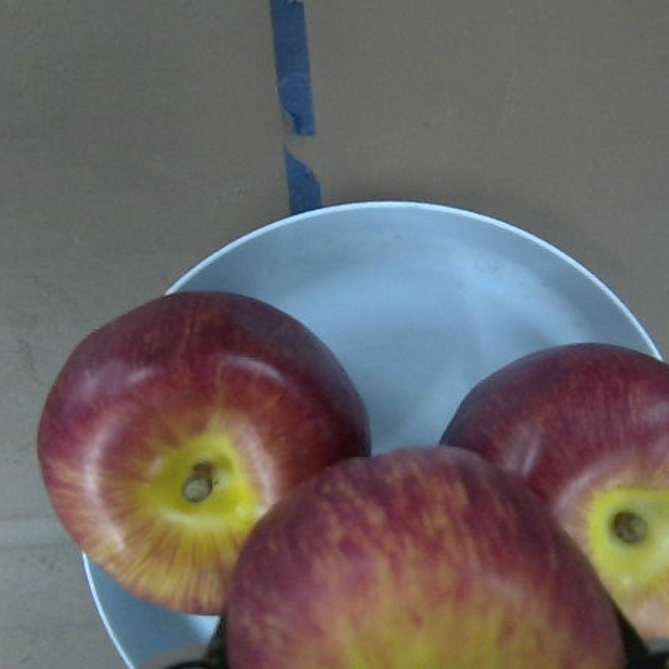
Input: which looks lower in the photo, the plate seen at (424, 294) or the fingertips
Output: the fingertips
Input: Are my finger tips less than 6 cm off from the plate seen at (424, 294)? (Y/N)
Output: N
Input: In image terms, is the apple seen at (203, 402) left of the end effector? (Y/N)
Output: Y
